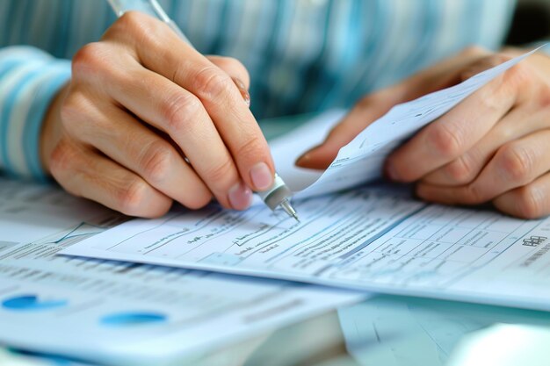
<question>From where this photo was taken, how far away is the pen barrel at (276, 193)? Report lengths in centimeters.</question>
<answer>48</answer>
